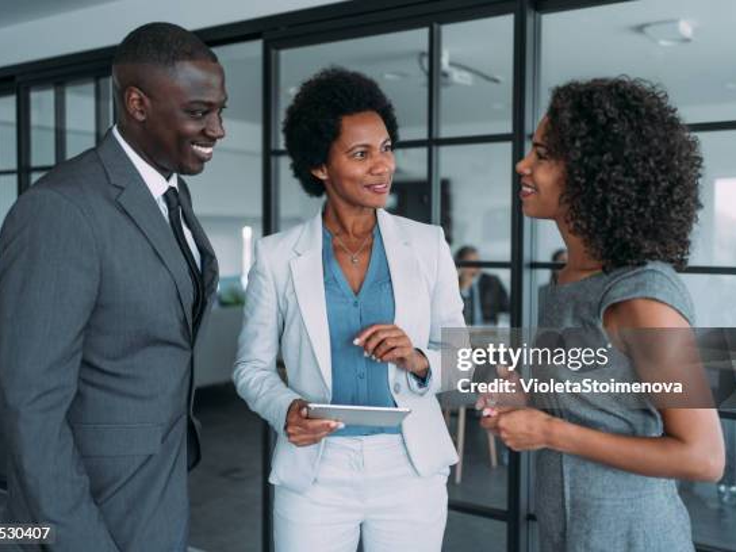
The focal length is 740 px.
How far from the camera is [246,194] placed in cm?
864

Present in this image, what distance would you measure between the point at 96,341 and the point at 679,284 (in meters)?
0.92

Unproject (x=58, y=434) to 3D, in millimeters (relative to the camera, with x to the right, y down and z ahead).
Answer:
(-487, 250, 1166)

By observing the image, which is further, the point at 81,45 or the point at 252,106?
the point at 252,106

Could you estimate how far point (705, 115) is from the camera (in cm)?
223

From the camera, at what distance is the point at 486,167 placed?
9.40 metres

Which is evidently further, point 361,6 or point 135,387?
point 361,6

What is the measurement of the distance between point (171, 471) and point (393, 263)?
689 mm

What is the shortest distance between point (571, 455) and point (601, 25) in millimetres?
2629

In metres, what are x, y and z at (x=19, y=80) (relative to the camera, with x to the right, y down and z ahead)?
(-1.80, -1.01, 3.82)

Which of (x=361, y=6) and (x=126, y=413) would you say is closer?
(x=126, y=413)

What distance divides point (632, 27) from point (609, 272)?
272 centimetres

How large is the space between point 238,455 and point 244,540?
60.6 inches

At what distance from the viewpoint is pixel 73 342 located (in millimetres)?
1152

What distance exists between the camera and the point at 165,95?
128 centimetres

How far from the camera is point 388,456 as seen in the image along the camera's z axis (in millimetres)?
1653

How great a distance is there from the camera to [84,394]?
1.25 metres

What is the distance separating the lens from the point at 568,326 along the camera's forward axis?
3.92ft

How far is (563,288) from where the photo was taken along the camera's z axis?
4.04 feet

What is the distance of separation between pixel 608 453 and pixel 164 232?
2.69ft

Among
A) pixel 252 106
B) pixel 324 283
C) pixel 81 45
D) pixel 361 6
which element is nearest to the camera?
pixel 324 283

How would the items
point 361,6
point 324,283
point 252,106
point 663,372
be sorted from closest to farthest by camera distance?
point 663,372 < point 324,283 < point 361,6 < point 252,106

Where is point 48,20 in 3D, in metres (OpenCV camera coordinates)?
(-1.58, -1.26, 3.66)
